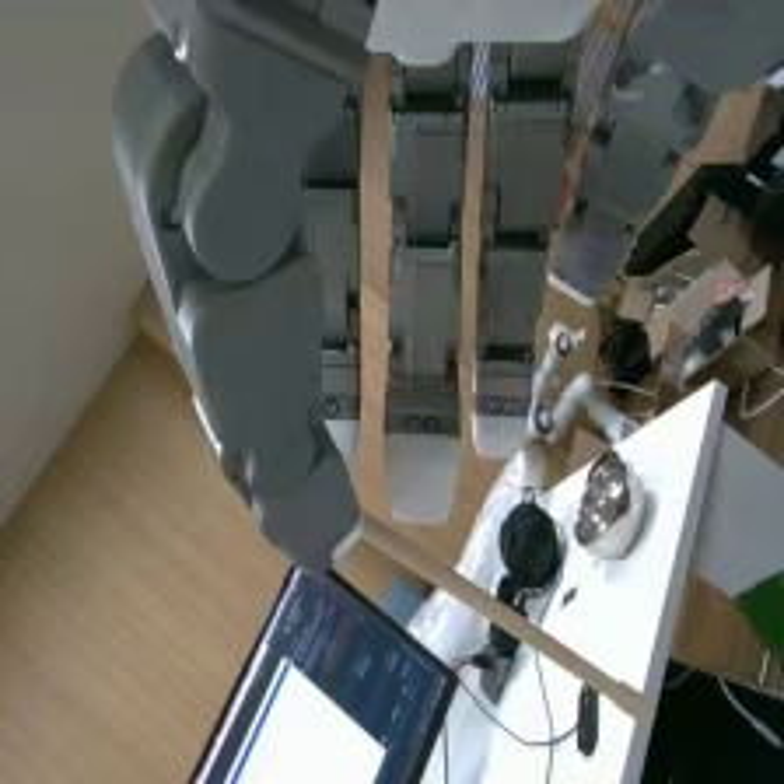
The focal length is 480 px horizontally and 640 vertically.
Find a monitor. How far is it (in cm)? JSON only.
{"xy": [330, 691], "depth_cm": 79.9}
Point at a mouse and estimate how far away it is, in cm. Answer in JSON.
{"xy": [593, 729], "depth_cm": 53.5}
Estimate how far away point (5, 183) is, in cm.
156.4
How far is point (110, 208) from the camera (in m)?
2.03
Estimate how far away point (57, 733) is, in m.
2.15
